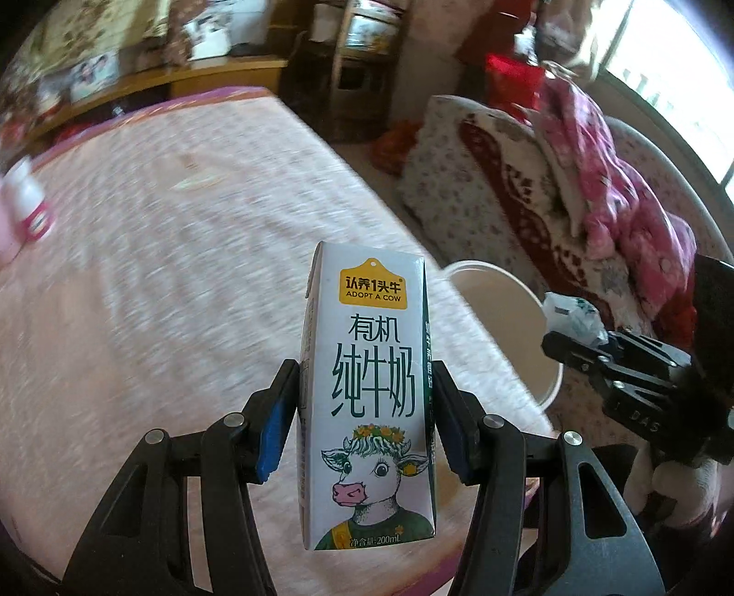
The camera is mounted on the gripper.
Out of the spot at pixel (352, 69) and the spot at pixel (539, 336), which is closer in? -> The spot at pixel (539, 336)
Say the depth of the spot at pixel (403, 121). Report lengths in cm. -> 126.7 cm
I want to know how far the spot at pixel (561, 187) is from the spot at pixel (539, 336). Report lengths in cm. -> 44.0 cm
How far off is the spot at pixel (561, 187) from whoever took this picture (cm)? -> 57.0 cm
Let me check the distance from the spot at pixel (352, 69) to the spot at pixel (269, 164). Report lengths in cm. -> 119.3 cm
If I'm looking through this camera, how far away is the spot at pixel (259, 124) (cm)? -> 38.5 cm
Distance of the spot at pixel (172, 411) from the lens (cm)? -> 14.7 cm
